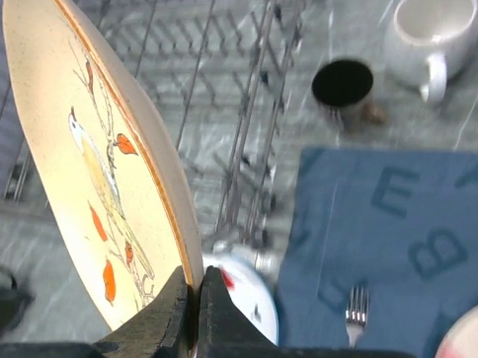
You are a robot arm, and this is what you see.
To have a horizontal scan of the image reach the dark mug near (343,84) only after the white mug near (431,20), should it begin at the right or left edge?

Right

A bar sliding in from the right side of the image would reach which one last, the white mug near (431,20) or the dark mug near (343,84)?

The dark mug

